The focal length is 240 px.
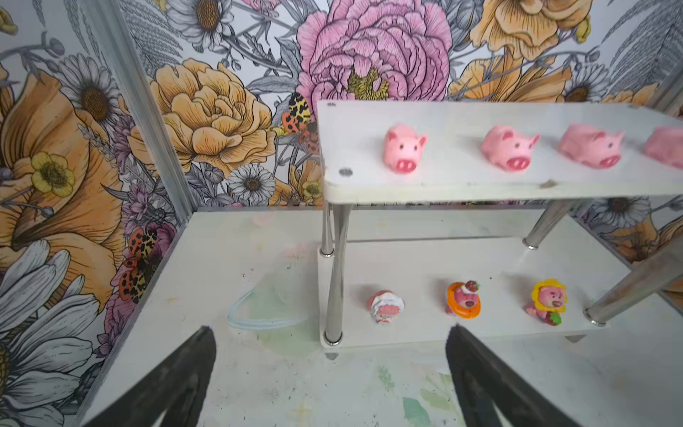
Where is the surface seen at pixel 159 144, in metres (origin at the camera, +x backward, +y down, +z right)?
(-0.560, -0.132, -0.405)

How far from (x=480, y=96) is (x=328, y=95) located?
1.175ft

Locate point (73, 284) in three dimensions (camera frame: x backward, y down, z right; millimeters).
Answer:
(-379, 117, -410)

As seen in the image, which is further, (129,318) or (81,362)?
(129,318)

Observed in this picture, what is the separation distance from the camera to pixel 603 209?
2.344 feet

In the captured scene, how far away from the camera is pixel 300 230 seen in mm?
634

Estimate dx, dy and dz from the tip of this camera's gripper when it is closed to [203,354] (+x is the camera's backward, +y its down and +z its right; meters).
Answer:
(0.008, -0.001, -0.046)

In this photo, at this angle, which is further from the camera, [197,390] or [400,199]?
[400,199]

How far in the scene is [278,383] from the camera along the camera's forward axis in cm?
38.7

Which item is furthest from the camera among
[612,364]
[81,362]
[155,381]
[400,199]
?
[612,364]

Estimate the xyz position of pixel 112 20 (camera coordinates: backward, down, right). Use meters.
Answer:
(-0.431, -0.311, -0.398)

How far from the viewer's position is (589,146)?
0.710 ft

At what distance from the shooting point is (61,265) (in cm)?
36.1

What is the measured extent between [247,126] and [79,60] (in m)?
0.283

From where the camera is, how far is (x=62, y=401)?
35.9cm

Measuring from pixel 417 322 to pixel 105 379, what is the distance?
1.660ft

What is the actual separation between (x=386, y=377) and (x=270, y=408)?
187 millimetres

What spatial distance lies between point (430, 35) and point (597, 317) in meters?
0.568

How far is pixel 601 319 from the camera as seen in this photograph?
406 millimetres

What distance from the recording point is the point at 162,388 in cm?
6.6

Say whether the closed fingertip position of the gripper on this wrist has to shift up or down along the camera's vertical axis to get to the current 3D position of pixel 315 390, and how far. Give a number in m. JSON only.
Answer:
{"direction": "down", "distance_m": 0.225}

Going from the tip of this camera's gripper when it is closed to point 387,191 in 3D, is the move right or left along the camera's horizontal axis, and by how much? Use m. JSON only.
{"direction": "right", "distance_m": 0.044}

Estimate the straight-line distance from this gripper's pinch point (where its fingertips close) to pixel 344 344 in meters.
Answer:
0.315

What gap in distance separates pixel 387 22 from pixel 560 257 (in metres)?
0.667

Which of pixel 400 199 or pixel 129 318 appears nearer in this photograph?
pixel 400 199

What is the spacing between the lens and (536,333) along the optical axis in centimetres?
39.6

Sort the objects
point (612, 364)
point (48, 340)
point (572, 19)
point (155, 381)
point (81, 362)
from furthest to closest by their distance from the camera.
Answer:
point (572, 19) > point (612, 364) > point (81, 362) > point (48, 340) > point (155, 381)
